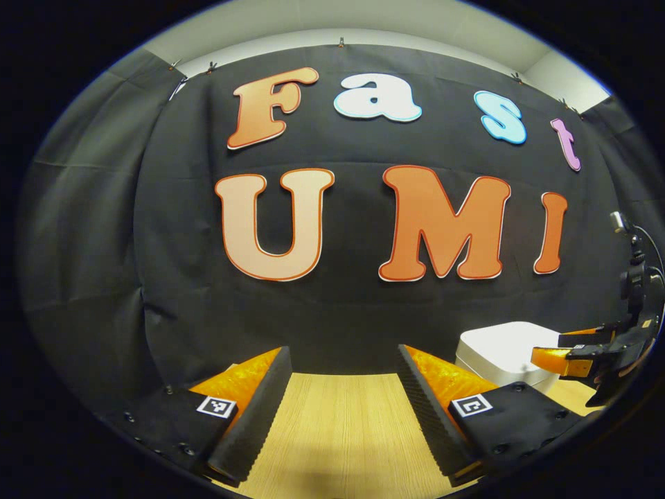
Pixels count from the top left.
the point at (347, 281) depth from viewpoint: 56.0cm
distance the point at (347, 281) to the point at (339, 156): 36.1cm
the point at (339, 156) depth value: 51.4cm
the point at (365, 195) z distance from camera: 52.3cm
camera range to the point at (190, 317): 55.9cm
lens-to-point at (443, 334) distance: 56.4cm
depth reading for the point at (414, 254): 52.6cm
